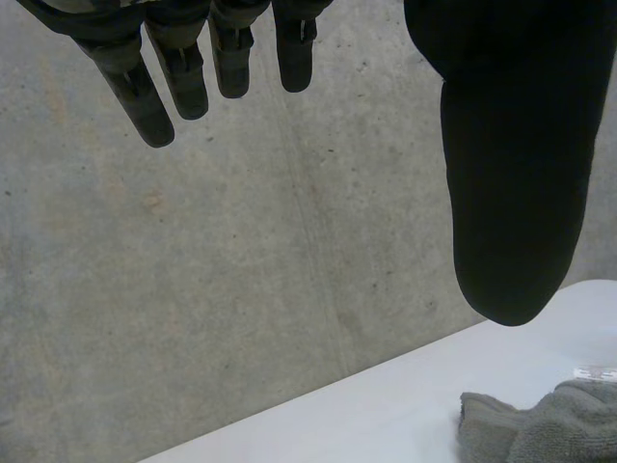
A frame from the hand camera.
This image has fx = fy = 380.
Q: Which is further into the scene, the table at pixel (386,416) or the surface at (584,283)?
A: The surface at (584,283).
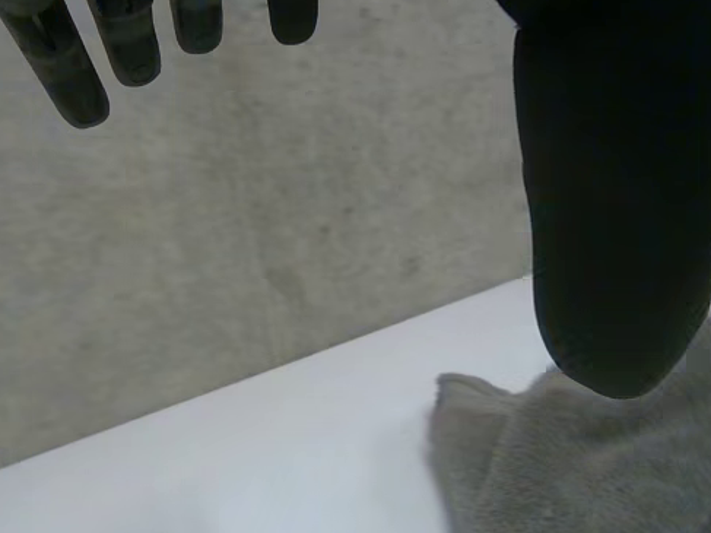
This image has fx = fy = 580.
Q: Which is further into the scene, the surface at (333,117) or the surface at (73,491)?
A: The surface at (333,117).
